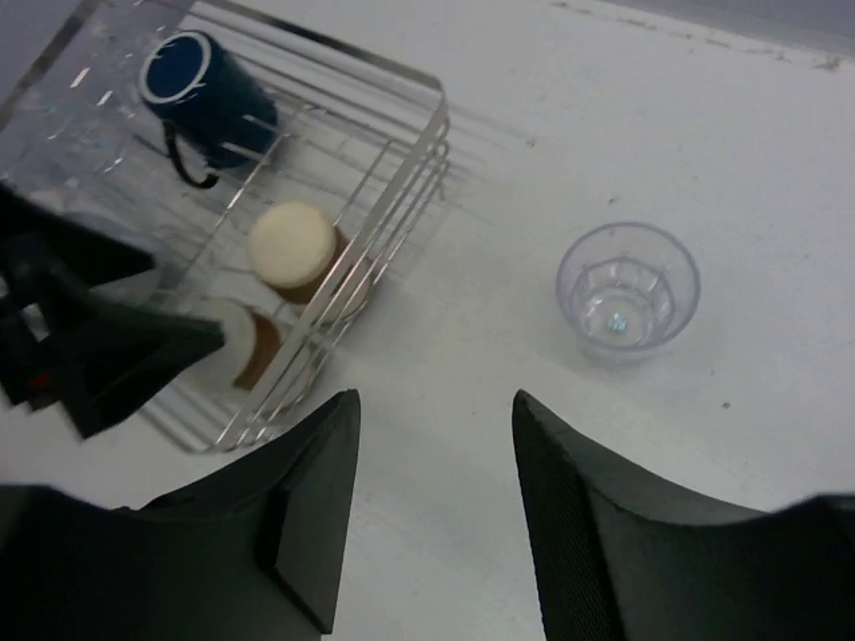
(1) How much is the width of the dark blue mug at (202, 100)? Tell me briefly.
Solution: 0.084 m
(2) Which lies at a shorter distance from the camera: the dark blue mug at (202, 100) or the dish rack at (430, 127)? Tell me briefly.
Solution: It looks like the dish rack is nearer.
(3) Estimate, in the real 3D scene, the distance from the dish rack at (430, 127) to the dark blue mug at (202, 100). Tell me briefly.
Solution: 0.204 m or so.
